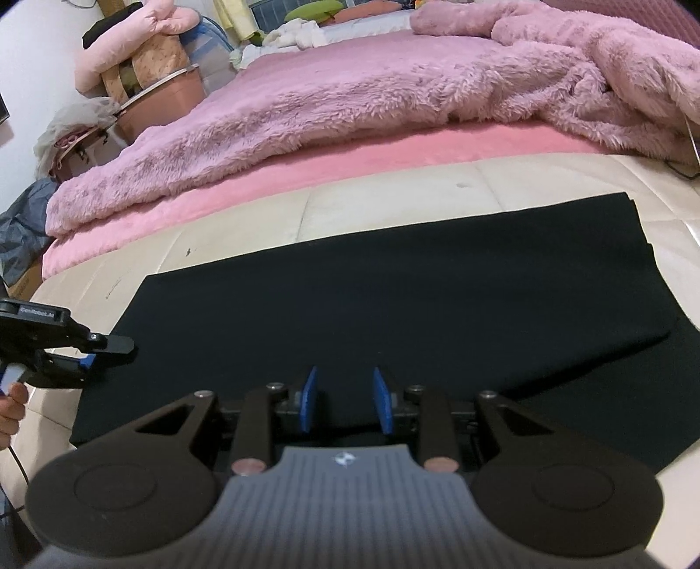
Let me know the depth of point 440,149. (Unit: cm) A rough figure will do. 37 centimetres
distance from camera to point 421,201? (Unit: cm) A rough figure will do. 29 centimetres
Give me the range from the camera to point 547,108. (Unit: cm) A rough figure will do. 32 centimetres
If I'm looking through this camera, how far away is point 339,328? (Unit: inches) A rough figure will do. 7 inches
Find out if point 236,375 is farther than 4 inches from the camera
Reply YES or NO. YES
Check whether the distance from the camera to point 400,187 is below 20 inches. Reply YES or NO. YES
